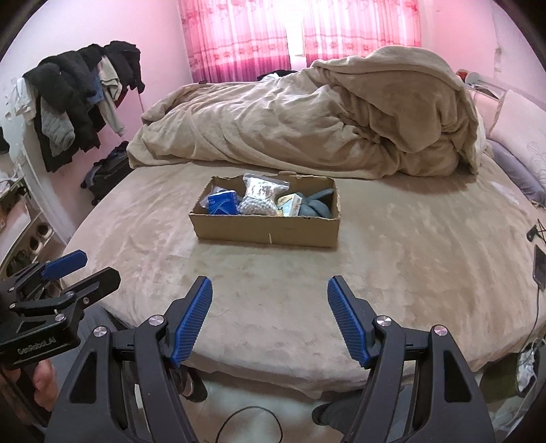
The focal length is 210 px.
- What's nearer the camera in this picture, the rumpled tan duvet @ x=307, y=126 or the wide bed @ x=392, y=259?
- the wide bed
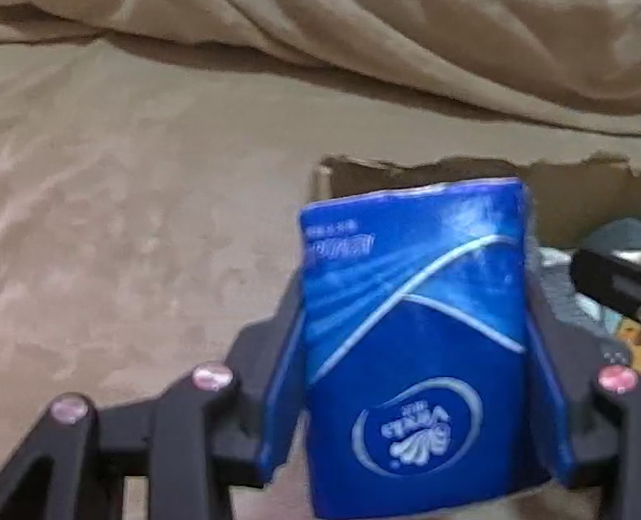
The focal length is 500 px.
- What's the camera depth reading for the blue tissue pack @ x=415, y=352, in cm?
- Somewhere near 9.9 centimeters.
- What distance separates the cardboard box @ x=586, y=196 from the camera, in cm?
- Roughly 25.3 centimeters from the viewpoint.
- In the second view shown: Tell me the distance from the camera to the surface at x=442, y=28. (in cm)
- Approximately 33.1 centimeters.
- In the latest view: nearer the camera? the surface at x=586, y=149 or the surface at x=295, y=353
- Looks like the surface at x=295, y=353.
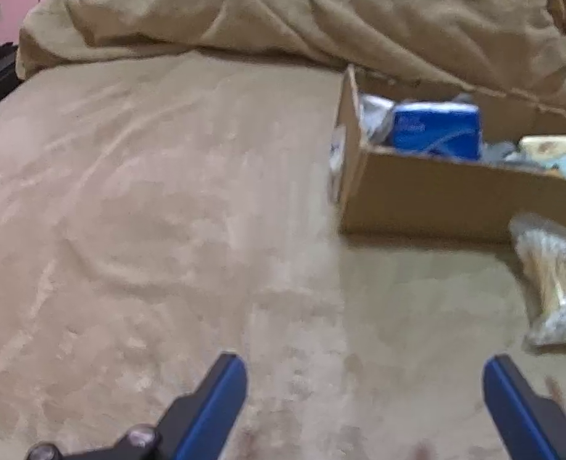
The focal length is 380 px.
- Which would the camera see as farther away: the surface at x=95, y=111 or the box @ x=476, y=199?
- It's the surface at x=95, y=111.
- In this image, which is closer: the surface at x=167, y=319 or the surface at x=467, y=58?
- The surface at x=167, y=319.
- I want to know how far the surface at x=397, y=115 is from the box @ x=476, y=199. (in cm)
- About 7.1 centimeters apart.
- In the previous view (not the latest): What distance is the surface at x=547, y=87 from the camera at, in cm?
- The surface at x=547, y=87 sits about 35.5 centimeters away.
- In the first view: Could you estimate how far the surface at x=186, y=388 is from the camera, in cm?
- Looks like 46.5 centimeters.
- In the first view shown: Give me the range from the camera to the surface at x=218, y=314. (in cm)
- 28.9 centimeters from the camera.
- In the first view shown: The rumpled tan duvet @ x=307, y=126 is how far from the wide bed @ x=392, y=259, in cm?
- About 35.2 centimeters.
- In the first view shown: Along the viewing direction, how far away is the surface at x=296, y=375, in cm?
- It's 23.6 centimeters away.
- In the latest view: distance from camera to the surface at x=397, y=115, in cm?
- Approximately 22.1 centimeters.
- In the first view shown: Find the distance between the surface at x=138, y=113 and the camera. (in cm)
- 154.2 centimeters, roughly.
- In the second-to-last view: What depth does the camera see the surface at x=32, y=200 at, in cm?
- 28.4 centimeters or so.
